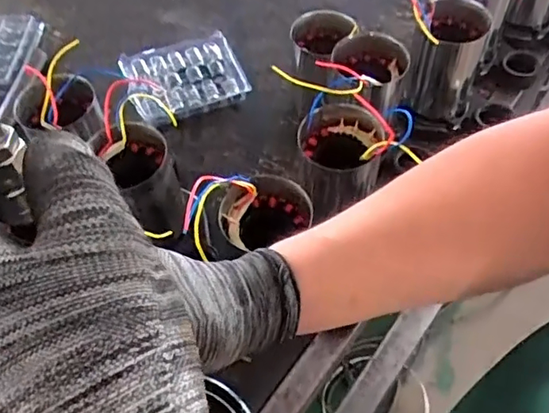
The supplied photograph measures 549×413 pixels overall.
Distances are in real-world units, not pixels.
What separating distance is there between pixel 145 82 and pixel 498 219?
644 millimetres

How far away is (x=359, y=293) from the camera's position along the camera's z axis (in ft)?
1.099

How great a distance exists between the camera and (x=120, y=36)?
95.7 centimetres

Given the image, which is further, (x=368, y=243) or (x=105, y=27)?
(x=105, y=27)

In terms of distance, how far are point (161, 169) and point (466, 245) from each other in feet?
1.269

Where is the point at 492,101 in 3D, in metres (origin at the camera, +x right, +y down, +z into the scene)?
(0.311, -0.150, 0.783)

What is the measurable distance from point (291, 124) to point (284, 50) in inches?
6.81

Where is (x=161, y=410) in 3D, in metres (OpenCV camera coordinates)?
(-0.029, 0.052, 0.139)

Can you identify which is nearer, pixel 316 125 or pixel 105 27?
pixel 316 125

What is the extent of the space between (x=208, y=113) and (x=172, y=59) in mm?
123

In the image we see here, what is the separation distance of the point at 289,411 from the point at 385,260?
339 millimetres

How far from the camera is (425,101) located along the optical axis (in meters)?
0.801

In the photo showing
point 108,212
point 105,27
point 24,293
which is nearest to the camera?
point 24,293

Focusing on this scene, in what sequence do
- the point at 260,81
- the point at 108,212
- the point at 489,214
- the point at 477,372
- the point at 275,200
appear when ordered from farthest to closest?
the point at 477,372 > the point at 260,81 > the point at 275,200 > the point at 489,214 > the point at 108,212

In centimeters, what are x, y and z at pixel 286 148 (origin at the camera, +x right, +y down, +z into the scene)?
(1.8, -8.4, 79.2)

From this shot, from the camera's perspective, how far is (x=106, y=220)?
15.8 cm

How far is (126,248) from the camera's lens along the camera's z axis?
0.506ft

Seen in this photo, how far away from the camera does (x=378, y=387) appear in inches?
24.12

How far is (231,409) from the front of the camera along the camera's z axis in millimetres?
382

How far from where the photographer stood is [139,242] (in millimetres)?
159

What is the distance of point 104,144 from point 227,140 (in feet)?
0.754

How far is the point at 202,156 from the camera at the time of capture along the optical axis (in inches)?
31.15

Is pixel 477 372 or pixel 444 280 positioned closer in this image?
pixel 444 280
